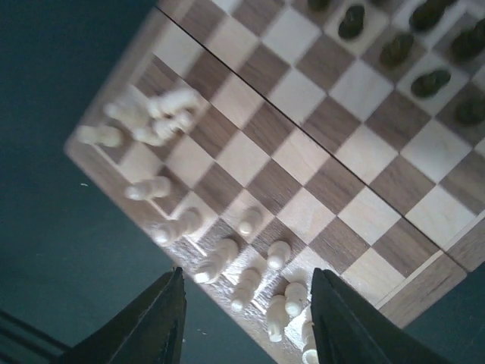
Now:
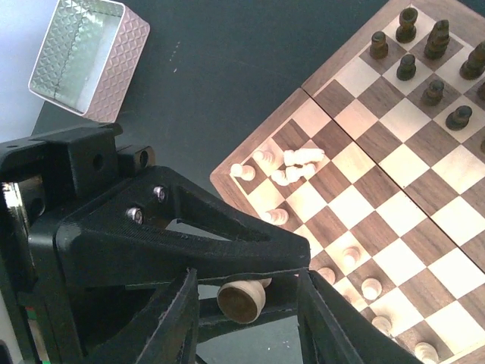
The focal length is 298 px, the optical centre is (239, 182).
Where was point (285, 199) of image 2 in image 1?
[164, 163]
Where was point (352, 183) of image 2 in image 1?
[240, 128]
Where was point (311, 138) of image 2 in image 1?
[181, 77]
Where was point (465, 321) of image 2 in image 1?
[381, 268]
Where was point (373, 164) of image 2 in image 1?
[261, 100]
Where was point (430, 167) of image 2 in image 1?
[326, 94]
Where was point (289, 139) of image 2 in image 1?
[155, 83]
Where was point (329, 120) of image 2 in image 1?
[199, 48]
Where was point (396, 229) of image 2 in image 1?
[298, 177]
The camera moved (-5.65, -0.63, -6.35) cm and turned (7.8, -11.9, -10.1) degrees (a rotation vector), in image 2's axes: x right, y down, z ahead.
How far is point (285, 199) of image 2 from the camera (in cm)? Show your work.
Match in image 1: (164, 163)
Lens distortion: small
Without the rotation = (164, 163) rotated by (-7.8, 11.9, 10.1) degrees = (228, 196)
Parallax in x = 228 − 285 = -57 px
Pixels from centre = 228 − 239 = -11 px
Depth = (focal length × move right − pixels from centre × move ahead) ÷ parallax = (298 × (-5.65) − (-11) × (-6.35)) ÷ (-57) = (-1683.7 − 69.85) ÷ (-57) = -1753.55 ÷ (-57) = 30.8 cm
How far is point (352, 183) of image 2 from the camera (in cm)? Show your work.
Match in image 1: (240, 128)
Lens distortion: small
Without the rotation = (240, 128) rotated by (-7.8, 11.9, 10.1) degrees = (308, 175)
Parallax in x = 308 − 352 = -44 px
Pixels from centre = 308 − 239 = 69 px
Depth = (focal length × move right − pixels from centre × move ahead) ÷ parallax = (298 × (-5.65) − 69 × (-6.35)) ÷ (-44) = (-1683.7 − (-438.15)) ÷ (-44) = -1245.55 ÷ (-44) = 28.3 cm
